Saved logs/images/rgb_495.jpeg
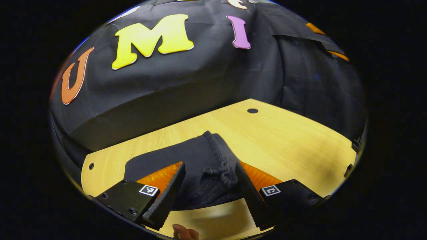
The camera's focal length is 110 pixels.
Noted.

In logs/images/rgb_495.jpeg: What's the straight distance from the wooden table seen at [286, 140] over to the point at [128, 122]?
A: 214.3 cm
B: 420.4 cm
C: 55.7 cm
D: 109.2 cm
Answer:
C
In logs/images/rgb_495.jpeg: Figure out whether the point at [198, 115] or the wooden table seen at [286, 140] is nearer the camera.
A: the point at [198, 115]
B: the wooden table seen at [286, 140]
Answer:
B
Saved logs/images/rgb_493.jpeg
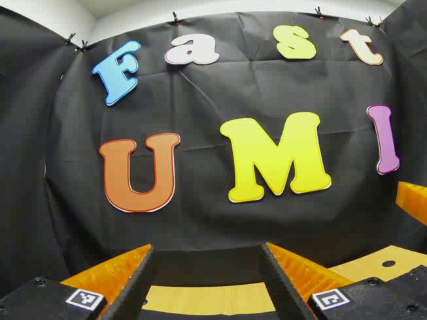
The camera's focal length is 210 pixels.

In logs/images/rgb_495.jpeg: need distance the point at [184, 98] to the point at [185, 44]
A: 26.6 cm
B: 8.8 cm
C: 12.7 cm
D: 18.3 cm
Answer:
A
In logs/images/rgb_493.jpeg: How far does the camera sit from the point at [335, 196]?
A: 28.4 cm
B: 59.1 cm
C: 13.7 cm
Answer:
B
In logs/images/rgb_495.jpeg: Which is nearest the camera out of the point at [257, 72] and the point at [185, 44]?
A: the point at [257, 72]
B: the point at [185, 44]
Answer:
B
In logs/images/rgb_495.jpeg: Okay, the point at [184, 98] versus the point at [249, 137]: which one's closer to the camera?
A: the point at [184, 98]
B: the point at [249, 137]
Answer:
B
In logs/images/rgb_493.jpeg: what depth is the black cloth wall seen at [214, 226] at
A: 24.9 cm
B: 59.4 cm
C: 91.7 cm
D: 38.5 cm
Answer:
B
